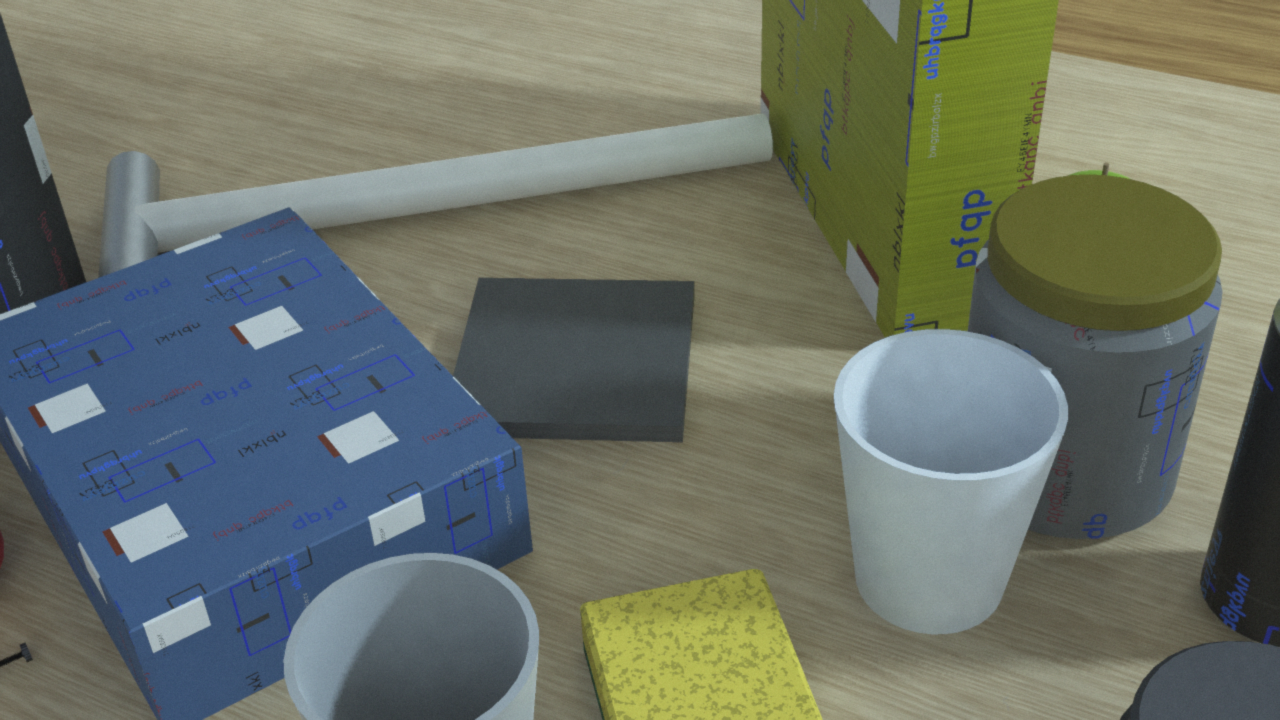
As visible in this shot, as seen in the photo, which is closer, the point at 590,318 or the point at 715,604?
the point at 715,604

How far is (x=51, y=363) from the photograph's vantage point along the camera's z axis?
0.630 metres

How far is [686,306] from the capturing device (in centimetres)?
72.3

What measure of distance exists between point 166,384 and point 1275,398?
0.406m

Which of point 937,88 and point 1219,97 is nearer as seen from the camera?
point 937,88

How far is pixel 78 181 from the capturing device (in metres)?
0.842

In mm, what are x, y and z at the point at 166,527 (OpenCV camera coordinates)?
(-167, 59, 556)

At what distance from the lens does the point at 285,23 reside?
3.202ft

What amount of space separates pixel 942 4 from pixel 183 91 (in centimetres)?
49.3

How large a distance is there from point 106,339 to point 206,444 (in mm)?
86

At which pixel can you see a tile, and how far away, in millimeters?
(580, 357), 697 millimeters

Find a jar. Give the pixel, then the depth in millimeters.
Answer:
(1105, 335), 548 millimeters

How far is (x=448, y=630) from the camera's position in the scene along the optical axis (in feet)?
1.670

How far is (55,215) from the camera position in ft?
2.403

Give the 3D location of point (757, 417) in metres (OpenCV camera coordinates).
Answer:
(0.050, 0.025, 0.676)

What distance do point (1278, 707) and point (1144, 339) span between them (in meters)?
0.155

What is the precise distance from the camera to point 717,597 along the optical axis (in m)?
0.564

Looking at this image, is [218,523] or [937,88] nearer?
[218,523]

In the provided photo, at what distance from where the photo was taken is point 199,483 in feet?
1.880
